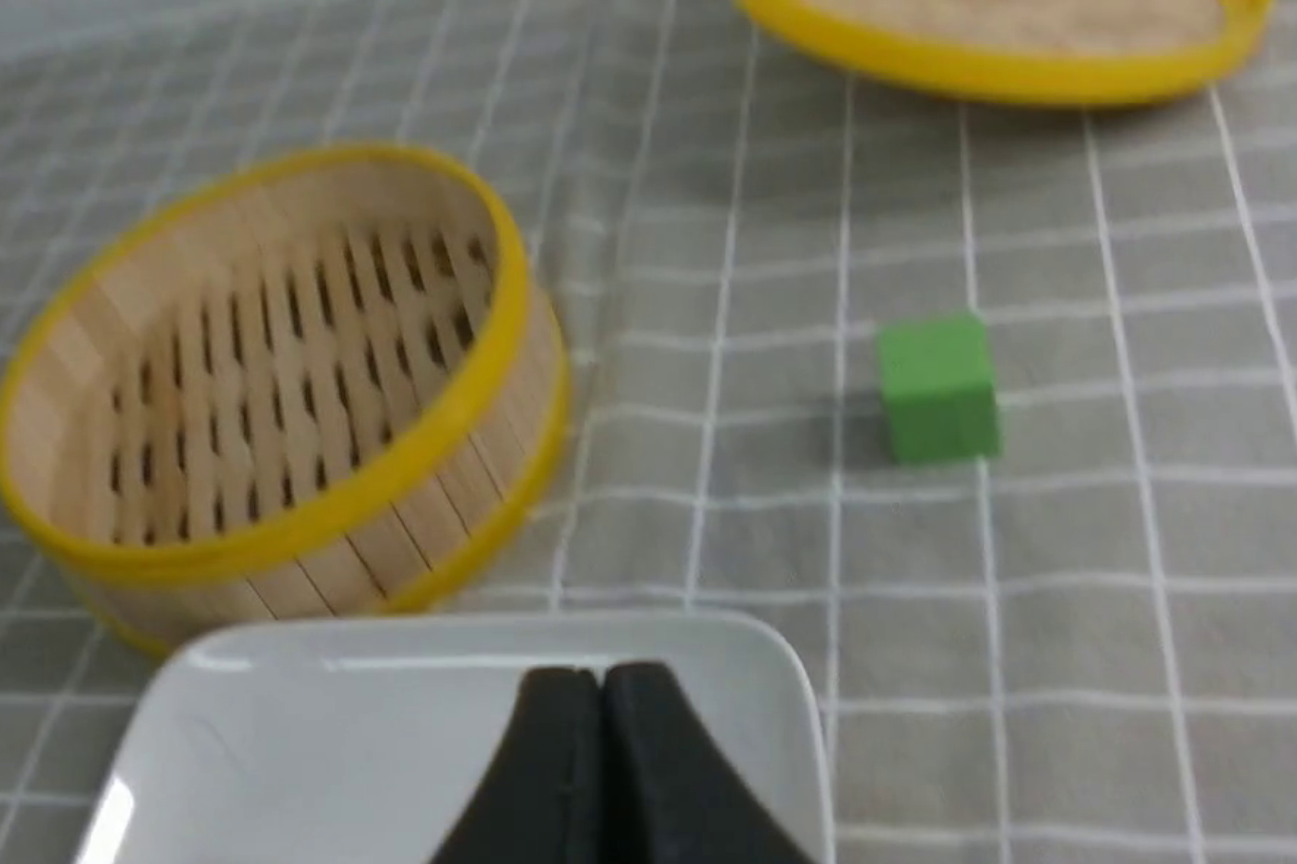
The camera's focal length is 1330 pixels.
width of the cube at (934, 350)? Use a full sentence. The physical width of the cube at (934, 350) comes out to 0.036 m.
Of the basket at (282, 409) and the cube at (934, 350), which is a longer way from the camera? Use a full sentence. In terms of distance to the camera, between the basket at (282, 409) and the cube at (934, 350) the larger belongs to the basket.
